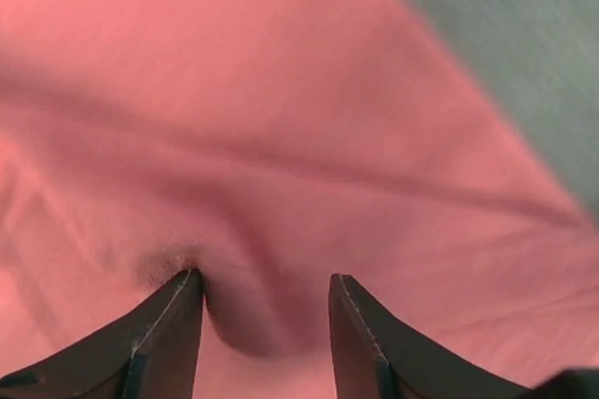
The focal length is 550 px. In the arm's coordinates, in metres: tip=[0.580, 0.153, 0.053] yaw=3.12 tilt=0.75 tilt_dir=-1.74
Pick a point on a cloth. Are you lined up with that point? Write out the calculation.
Cloth: at (98, 89)
Where the gripper would land, going straight down: (256, 270)
Offset right in the picture ≈ -0.047 m
Offset up in the picture ≈ 0.053 m
Picture right, in the arm's axes = (cos(yaw), sin(yaw)) = (cos(3.12), sin(3.12)) = (-1.000, 0.022)
Picture up, in the arm's axes = (-sin(yaw), cos(yaw)) = (-0.022, -1.000)
Move = offset right × picture right + offset up × picture up = -0.047 × (-1.000, 0.022) + 0.053 × (-0.022, -1.000) = (0.046, -0.054) m
Goal = tip + move = (0.580, 0.153) + (0.046, -0.054) = (0.626, 0.099) m
Length of the move = √(0.046² + (-0.054)²) = 0.071 m
Lined up (within 0.02 m)? 0.071 ≥ 0.02, so no
